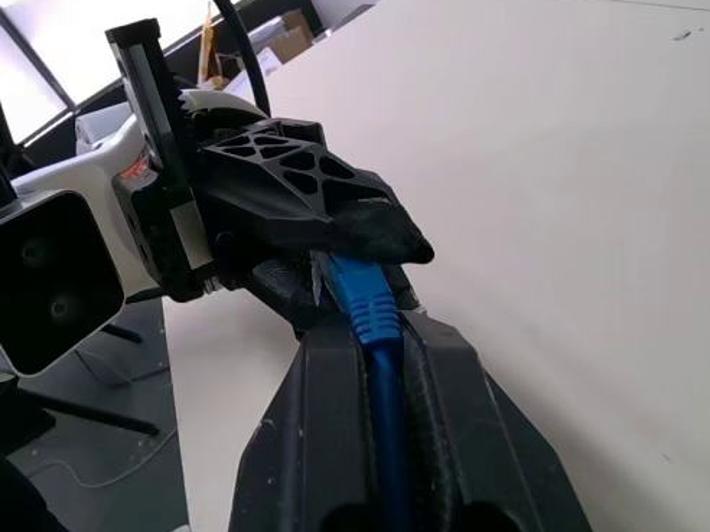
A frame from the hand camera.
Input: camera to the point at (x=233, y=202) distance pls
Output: 13.6 centimeters
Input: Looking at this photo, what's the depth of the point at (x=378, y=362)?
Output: 8.0 centimeters
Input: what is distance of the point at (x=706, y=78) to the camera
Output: 29.9 centimeters
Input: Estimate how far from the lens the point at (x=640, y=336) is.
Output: 21.2 centimeters
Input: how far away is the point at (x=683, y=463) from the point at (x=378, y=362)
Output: 14.1 centimeters
